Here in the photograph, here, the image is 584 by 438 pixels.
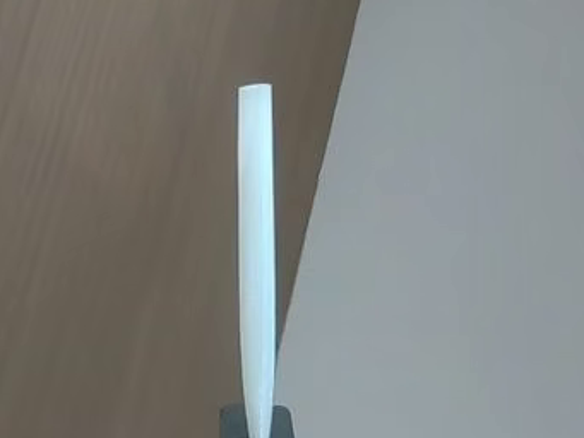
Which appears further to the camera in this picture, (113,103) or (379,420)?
(379,420)

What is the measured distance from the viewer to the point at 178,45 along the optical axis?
1.712 feet

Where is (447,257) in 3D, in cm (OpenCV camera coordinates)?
(13.6, 3.5, 61.0)

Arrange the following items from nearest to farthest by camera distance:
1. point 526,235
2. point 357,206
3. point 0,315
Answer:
point 0,315, point 526,235, point 357,206

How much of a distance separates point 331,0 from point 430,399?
17.22 inches

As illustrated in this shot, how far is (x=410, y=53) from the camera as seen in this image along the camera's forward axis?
27.93 inches

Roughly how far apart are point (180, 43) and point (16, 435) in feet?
1.02

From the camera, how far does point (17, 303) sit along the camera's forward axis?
0.41 meters

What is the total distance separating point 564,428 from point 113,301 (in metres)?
0.34

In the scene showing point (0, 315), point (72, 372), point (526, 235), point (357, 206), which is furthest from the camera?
point (357, 206)

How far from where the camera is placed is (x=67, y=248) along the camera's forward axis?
0.45 meters

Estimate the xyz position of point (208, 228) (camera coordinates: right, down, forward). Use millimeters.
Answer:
(-78, 9, 621)

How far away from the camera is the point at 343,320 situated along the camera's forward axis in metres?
0.67

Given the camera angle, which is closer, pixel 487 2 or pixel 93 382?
pixel 93 382

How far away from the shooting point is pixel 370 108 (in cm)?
72.6

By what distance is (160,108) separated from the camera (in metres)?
0.52

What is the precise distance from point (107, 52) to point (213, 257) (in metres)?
0.25

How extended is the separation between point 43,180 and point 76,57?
3.15 inches

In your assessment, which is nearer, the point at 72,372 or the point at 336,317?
the point at 72,372

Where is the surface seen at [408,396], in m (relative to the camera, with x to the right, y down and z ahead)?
(0.102, 0.157, 0.594)

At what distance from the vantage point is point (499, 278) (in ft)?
1.89

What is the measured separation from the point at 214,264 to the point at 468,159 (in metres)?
0.25

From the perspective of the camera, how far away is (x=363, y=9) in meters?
0.76
